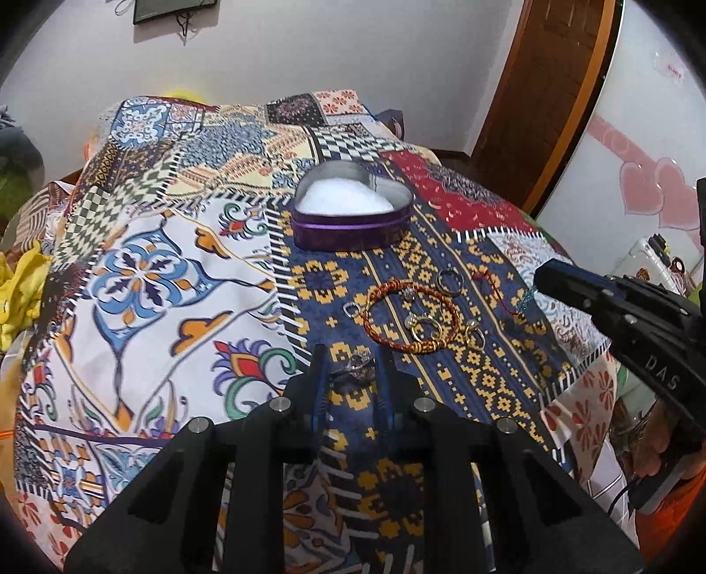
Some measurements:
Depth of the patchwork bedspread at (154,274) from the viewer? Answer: 0.138 meters
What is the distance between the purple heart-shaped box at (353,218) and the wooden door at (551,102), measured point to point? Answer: 1.919 meters
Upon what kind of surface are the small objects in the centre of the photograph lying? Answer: They are lying on a multicoloured patchwork-patterned cloth.
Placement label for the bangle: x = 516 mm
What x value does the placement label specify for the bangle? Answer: The placement label specifies an x value of 516 mm.
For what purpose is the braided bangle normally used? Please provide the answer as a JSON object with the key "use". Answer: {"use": "worn on the wrist as jewellery"}
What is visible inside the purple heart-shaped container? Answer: A white material
